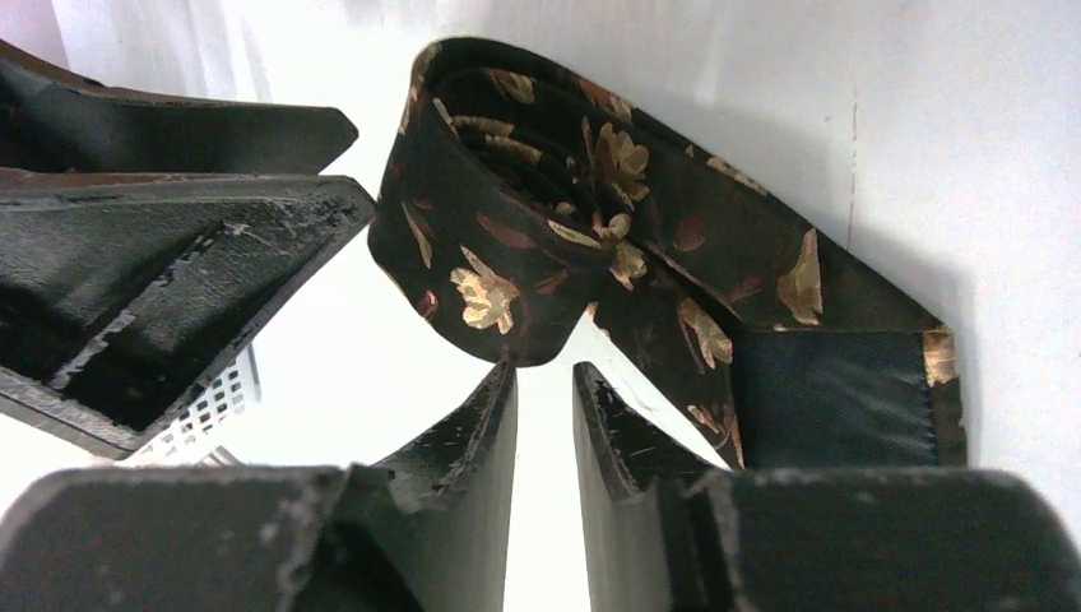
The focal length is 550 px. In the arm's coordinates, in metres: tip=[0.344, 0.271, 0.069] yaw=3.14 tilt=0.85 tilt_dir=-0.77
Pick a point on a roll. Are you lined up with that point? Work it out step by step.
Roll: at (536, 216)
Where the gripper would land, going straight down: (644, 317)
Gap right in the image ≈ -0.006 m
Gap up in the image ≈ 0.042 m
Image right, in the arm's axes = (cos(yaw), sin(yaw)) = (cos(3.14), sin(3.14)) = (-1.000, 0.002)
Image up, in the arm's axes = (-sin(yaw), cos(yaw)) = (-0.002, -1.000)
Move = gap right · image right + gap up · image up = -0.006 · (-1.000, 0.002) + 0.042 · (-0.002, -1.000) = (0.006, -0.042) m
Target = tip + move = (0.344, 0.271) + (0.006, -0.042) = (0.350, 0.229) m
Length of the move = √(0.006² + (-0.042)²) = 0.042 m
Lined up (within 0.02 m)? 0.042 ≥ 0.02, so no
